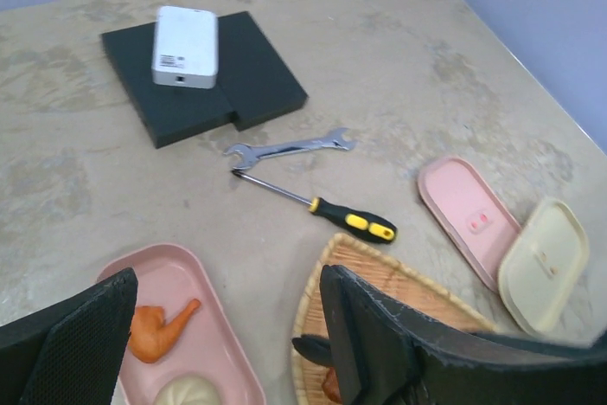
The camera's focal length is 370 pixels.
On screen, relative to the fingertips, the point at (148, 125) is higher.
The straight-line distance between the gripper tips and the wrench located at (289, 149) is 33 cm.
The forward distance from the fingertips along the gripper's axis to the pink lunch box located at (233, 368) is 4 cm.
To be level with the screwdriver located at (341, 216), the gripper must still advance 19 cm.
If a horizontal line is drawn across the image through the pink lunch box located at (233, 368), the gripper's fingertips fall above it.
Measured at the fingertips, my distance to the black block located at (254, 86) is 35 cm.
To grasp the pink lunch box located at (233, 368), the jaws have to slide left.
